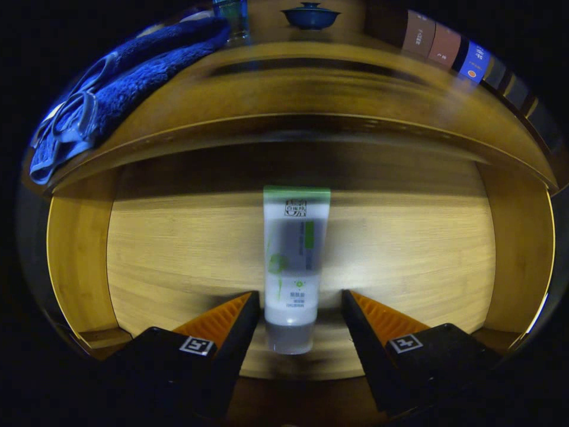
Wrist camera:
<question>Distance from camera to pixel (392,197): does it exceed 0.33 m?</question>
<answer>nope</answer>
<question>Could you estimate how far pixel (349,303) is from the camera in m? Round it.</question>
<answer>Pixel (349,303) is at a depth of 0.12 m.</answer>
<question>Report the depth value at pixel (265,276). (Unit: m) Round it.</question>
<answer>The range from the camera to pixel (265,276) is 0.13 m.</answer>
